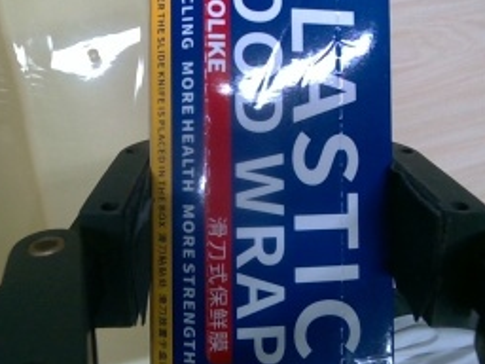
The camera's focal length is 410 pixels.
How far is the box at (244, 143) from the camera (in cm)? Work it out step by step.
Real size: about 5.2 cm
Edge pixels: (153, 144), (389, 142)
Apparent size = sqrt((389 - 153)^2 + (144 - 142)^2) = 236 px
Depth = focal length * real size / apparent size = 410 * 5.2 / 236 = 9.0 cm
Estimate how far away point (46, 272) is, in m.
0.060
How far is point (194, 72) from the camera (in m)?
0.088
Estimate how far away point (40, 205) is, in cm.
35.3
